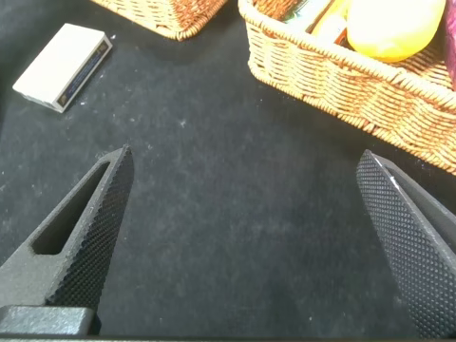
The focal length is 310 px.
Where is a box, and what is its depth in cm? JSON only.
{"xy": [63, 66], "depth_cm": 31.4}
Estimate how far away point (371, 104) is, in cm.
21.5
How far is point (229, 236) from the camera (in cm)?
22.9
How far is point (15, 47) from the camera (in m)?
0.38
